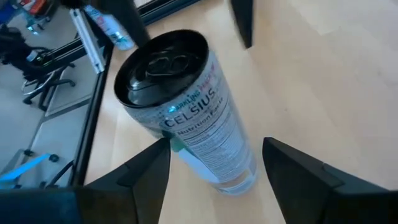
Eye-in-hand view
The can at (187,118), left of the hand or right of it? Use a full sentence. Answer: Relative to the end effector, the can at (187,118) falls on the left.
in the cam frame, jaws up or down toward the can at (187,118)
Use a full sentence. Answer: To line up on the can at (187,118), the camera view shows the gripper should go up.
